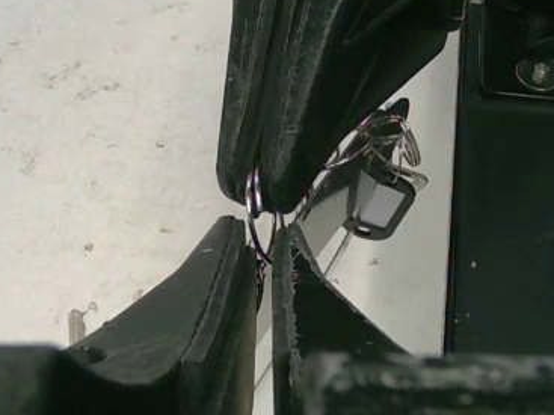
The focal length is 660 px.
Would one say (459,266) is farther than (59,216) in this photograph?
No

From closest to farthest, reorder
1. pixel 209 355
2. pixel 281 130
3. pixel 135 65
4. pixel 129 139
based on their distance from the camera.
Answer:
pixel 209 355, pixel 281 130, pixel 129 139, pixel 135 65

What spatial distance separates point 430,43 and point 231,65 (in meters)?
0.065

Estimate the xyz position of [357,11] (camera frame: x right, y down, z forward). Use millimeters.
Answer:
(17, -42, 138)

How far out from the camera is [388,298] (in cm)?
33.6

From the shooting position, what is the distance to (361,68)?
15.2 centimetres

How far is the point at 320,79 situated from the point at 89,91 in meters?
0.329

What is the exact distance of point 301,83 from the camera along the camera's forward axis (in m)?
0.137

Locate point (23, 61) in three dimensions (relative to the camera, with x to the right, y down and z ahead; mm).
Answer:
(-179, -103, 456)

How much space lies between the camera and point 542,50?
0.410 meters

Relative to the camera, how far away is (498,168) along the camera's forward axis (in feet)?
1.225

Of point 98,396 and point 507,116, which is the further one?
point 507,116

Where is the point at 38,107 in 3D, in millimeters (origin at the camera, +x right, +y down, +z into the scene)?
(-158, -66, 429)

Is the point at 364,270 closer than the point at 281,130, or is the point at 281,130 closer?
the point at 281,130

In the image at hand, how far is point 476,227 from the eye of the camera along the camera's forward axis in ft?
1.159

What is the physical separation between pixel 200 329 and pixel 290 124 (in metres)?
0.064

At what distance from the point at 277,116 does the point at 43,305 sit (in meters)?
0.250

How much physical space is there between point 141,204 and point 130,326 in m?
0.300

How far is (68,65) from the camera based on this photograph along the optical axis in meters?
0.449

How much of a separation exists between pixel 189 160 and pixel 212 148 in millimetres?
16

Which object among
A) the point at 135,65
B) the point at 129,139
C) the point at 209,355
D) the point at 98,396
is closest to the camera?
the point at 98,396

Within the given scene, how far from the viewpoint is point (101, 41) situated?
0.460m

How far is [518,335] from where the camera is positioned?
0.319 meters
